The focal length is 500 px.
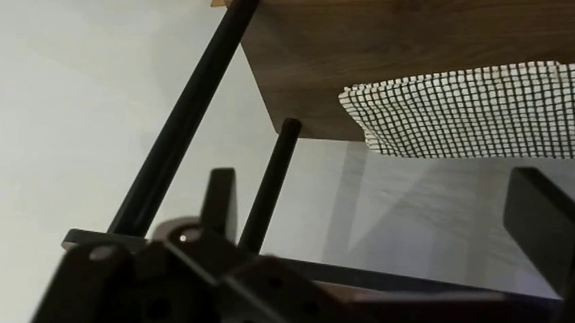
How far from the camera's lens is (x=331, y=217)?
2.744 ft

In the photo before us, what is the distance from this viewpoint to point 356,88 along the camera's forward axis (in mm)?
695

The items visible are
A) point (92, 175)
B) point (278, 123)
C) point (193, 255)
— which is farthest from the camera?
point (92, 175)

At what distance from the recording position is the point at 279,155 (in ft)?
2.477

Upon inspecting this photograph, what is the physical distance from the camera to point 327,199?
861 millimetres

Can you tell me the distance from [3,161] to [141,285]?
120.2 centimetres

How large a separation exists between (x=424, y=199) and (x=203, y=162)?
43.3cm

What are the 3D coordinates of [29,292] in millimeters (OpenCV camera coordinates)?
(-450, 229, 881)

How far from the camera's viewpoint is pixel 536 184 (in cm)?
14.6

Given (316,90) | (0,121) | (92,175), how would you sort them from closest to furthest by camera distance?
(316,90) → (92,175) → (0,121)

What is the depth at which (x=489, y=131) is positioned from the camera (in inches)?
26.54

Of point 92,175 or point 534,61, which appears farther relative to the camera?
point 92,175

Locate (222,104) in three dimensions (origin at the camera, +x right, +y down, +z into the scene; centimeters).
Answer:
(-14.3, -12.7, 109.8)

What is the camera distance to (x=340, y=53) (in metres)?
0.664

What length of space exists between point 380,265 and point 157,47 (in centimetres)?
85.7

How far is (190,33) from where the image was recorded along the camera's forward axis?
131.2 cm

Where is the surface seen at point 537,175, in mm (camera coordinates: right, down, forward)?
(75, 4, 152)

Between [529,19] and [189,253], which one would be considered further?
[529,19]

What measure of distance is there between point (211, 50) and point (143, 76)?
2.420 feet

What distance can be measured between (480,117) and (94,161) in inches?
30.91

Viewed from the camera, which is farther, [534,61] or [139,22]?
[139,22]

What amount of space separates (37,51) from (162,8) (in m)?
0.379

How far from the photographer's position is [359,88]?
2.271 feet
